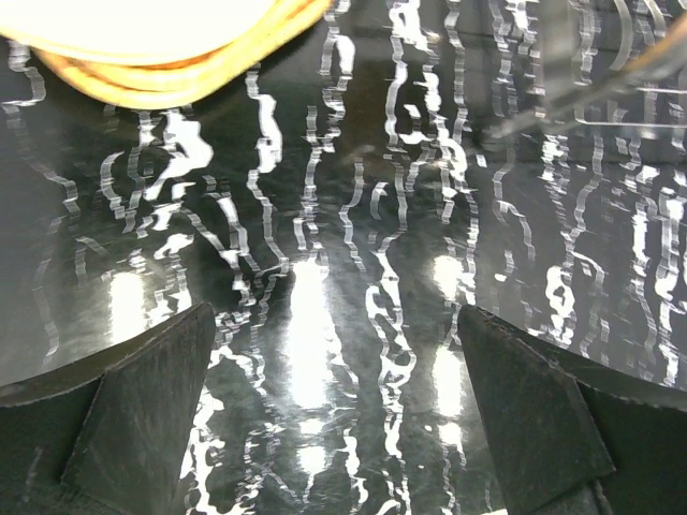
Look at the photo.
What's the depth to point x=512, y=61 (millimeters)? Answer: 341 mm.
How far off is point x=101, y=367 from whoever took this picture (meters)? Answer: 0.087 m.
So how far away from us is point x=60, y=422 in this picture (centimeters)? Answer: 6.6 cm.
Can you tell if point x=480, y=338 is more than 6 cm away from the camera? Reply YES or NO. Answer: YES.
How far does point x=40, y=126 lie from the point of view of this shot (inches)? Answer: 9.6 in.
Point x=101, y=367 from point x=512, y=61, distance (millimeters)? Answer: 367 mm.
